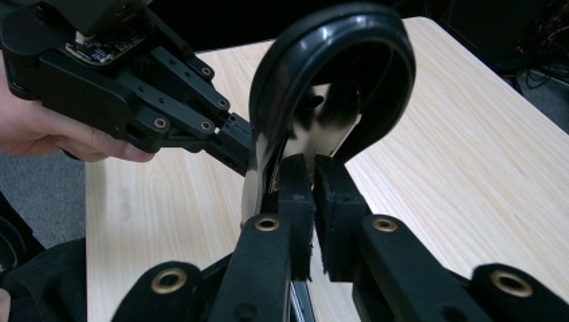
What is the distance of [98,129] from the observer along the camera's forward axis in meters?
0.14

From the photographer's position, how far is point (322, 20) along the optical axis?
63 mm

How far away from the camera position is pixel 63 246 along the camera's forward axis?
31.9cm

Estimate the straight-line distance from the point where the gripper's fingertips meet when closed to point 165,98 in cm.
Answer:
8.1

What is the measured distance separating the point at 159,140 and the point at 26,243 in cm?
39.1

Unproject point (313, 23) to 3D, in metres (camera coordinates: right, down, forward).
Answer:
(0.007, -0.030, 0.063)

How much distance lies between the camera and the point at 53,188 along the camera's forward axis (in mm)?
988

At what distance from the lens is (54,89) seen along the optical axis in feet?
0.41

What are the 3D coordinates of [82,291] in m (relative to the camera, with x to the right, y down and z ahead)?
(-0.181, 0.118, 0.261)

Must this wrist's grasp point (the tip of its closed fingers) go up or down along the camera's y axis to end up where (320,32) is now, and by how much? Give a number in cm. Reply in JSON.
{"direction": "up", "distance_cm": 3.6}

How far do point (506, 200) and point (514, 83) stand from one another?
1453 millimetres

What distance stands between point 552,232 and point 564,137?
16.0cm

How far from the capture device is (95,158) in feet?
0.62

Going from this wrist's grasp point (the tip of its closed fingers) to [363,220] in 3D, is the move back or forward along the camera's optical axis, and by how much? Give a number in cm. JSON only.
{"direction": "back", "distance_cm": 3.9}

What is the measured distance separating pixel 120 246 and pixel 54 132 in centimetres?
16.1

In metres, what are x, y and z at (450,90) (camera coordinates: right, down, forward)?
(0.247, -0.106, 0.429)

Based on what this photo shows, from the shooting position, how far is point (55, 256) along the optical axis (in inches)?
11.79

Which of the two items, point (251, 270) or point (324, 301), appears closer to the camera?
point (251, 270)

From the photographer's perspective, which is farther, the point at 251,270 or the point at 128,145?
the point at 128,145

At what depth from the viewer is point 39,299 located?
249 millimetres

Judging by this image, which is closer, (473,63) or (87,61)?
(87,61)

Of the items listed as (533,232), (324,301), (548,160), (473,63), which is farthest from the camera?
(473,63)

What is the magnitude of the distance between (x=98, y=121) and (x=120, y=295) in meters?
0.19

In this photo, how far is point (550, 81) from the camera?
4.847 ft

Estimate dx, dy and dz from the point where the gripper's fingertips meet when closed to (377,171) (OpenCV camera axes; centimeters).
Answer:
(10.1, 0.3, 22.8)

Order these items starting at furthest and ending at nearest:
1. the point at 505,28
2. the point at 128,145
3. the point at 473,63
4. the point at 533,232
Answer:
the point at 505,28 → the point at 473,63 → the point at 533,232 → the point at 128,145

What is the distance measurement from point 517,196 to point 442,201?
0.09 m
